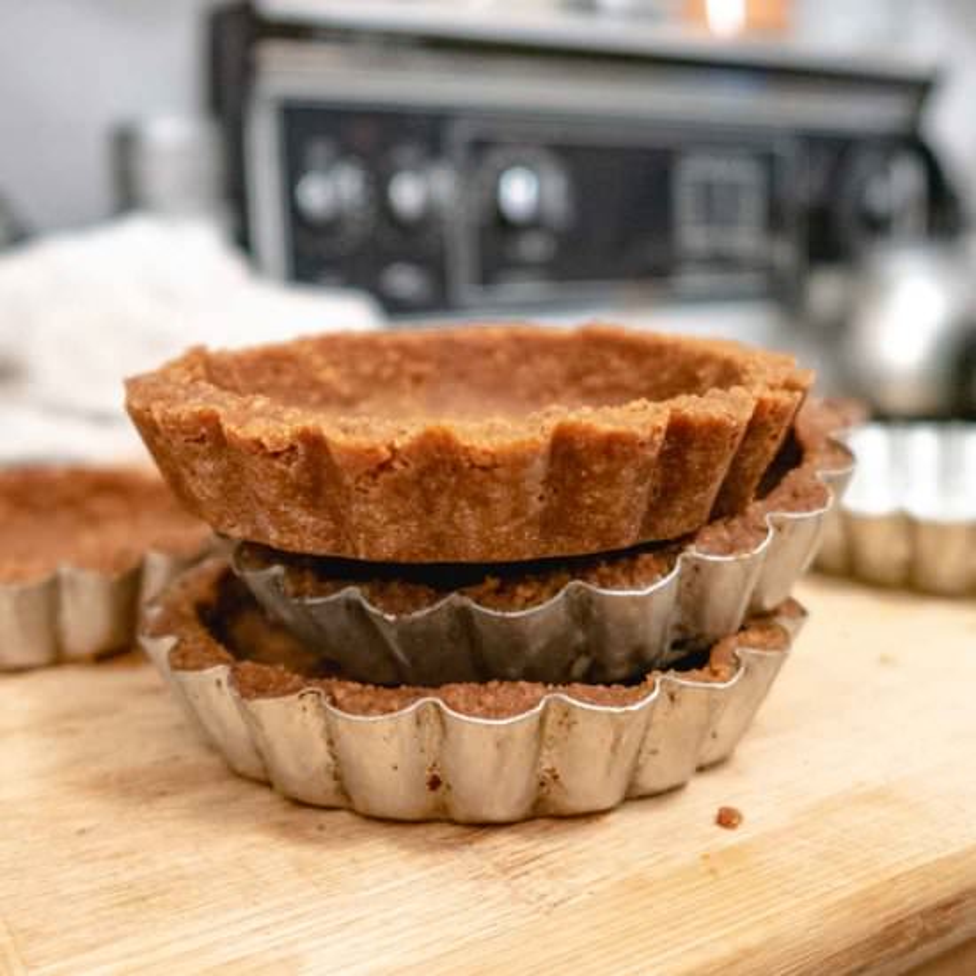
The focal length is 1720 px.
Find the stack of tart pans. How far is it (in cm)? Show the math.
Position in the image: (485, 559)
Edges: (160, 602), (815, 538)
Size in pixels = sqrt((815 - 160)^2 + (602 - 538)^2) = 658 px
Actual size: about 11.6 cm
Depth = focal length * actual size / size in pixels = 1720 * 11.6 / 658 = 30.3 cm
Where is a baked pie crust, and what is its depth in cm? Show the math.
Position in the image: (469, 437)
Edges: (149, 448), (788, 426)
Size in pixels = sqrt((788 - 149)^2 + (448 - 426)^2) = 639 px
Actual size: about 10.9 cm
Depth = focal length * actual size / size in pixels = 1720 * 10.9 / 639 = 29.3 cm
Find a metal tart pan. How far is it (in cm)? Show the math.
Position in the image: (478, 749)
Edges: (212, 744), (739, 739)
Size in pixels = sqrt((739 - 212)^2 + (744 - 739)^2) = 527 px
Actual size: about 9.2 cm
Depth = focal length * actual size / size in pixels = 1720 * 9.2 / 527 = 30.0 cm
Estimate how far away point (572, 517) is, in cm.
28.9
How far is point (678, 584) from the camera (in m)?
0.310
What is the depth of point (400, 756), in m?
0.296
